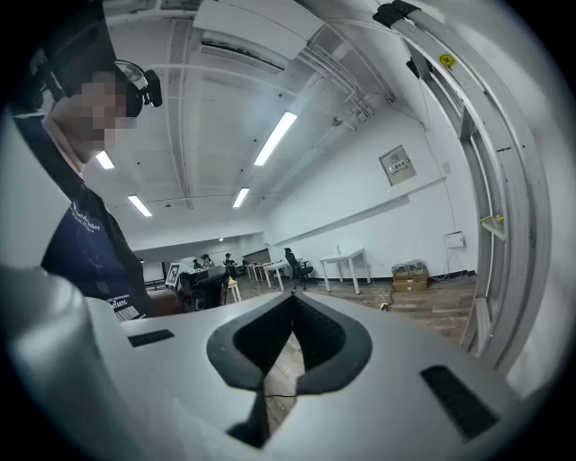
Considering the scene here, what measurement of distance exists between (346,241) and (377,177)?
147.6 centimetres

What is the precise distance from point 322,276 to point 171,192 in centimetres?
505.2

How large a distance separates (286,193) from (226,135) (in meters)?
2.451

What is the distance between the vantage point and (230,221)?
4.944 m

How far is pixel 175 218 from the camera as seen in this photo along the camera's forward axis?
3.815 metres

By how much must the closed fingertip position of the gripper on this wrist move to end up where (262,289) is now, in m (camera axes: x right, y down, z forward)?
(-0.989, 2.093, 4.175)

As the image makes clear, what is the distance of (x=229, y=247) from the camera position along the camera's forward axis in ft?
18.997

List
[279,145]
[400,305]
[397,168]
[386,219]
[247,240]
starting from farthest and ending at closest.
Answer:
1. [247,240]
2. [279,145]
3. [386,219]
4. [397,168]
5. [400,305]

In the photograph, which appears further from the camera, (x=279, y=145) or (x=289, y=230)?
(x=289, y=230)

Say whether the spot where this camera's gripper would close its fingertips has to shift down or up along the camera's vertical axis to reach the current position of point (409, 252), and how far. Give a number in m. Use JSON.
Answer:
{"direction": "down", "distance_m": 0.401}

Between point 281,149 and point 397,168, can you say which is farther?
point 281,149

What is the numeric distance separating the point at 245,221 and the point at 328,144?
403.5 cm

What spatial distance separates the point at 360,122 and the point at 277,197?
3330 millimetres

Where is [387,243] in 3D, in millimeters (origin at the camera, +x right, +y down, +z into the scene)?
(1749, 324, 2183)

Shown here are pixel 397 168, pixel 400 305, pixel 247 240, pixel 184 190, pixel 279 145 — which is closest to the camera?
pixel 400 305

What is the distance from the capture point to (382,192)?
6.661ft

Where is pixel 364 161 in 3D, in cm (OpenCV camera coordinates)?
(133.4, -119.1, 221.0)

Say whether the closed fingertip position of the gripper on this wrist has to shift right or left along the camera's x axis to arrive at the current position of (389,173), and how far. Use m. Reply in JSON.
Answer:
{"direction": "right", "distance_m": 1.627}

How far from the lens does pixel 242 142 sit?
2.418 meters

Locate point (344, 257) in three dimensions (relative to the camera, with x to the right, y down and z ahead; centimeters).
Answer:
(94.6, 58.1, 233.4)

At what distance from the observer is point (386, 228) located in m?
2.175

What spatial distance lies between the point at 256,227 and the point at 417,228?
5088 mm

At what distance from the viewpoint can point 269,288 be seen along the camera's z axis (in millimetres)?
4199

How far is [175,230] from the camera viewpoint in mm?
3752

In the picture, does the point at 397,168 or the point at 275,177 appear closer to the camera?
the point at 397,168

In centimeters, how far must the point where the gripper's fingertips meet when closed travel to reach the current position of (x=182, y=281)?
33.7

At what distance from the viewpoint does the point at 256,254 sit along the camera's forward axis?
608.7cm
